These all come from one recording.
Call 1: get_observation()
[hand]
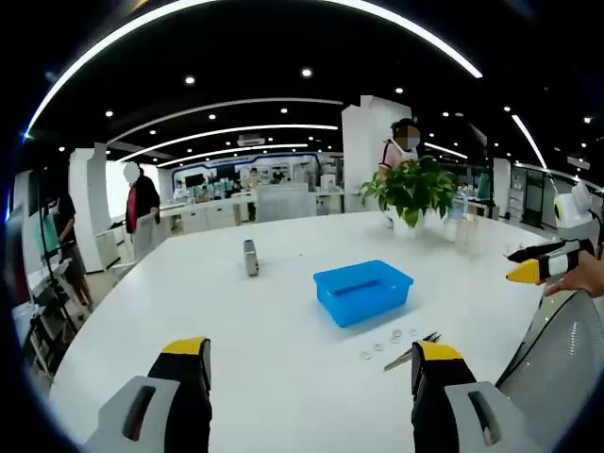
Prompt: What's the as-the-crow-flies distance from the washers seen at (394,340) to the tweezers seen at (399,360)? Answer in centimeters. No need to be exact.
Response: 4 cm

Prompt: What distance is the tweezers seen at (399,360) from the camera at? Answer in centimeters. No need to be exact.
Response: 24 cm

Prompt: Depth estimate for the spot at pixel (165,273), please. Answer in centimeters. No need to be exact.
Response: 52 cm

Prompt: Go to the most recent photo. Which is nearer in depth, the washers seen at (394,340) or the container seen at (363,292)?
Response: the washers

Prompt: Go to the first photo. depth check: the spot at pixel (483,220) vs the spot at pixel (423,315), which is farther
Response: the spot at pixel (483,220)

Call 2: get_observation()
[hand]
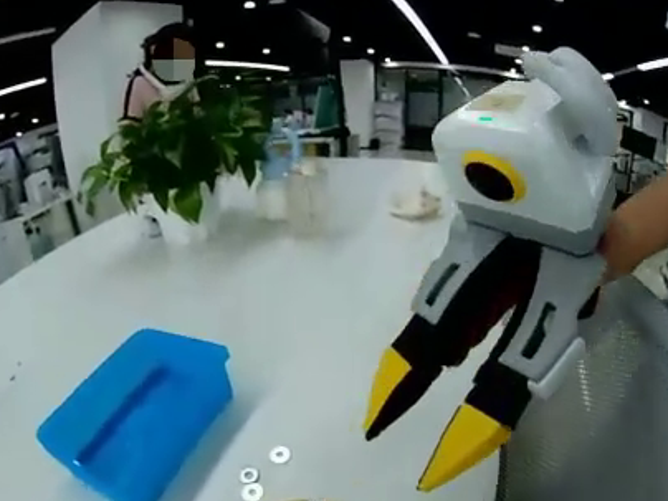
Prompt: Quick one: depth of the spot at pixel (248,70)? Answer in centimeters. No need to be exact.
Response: 499 cm

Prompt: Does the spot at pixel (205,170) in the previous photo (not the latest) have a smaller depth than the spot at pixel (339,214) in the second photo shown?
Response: no

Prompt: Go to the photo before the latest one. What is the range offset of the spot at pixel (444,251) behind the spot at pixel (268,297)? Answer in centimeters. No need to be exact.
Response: 18 cm

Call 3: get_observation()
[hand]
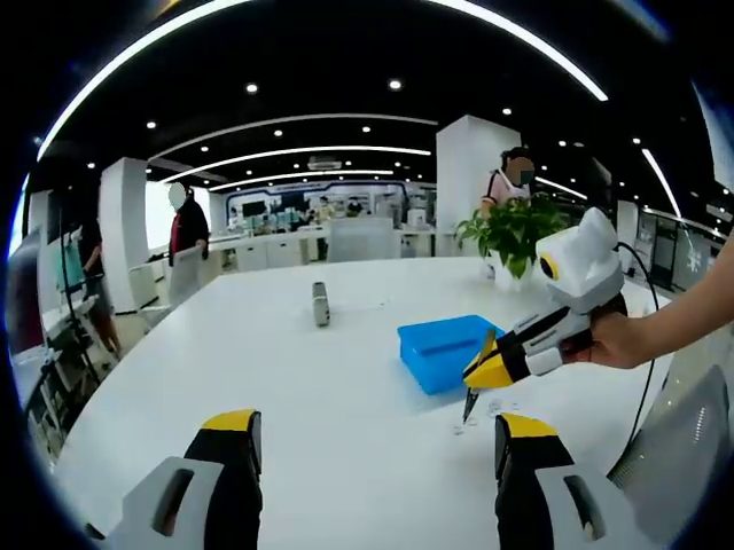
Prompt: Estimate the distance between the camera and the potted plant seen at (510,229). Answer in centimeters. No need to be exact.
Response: 62 cm

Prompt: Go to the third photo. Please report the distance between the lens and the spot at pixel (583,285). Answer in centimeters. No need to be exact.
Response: 14 cm

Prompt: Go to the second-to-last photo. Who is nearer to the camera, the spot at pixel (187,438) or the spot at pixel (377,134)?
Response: the spot at pixel (187,438)

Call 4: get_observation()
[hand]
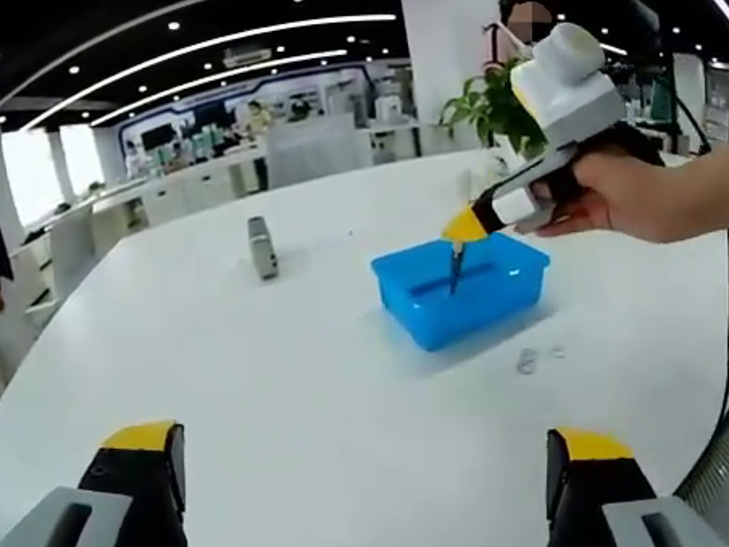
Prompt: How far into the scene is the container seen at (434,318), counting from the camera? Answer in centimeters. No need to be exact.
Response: 29 cm

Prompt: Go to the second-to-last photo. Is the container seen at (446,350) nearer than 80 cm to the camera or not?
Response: yes

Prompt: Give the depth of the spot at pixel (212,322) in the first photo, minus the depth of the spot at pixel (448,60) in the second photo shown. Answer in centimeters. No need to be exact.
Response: -475 cm

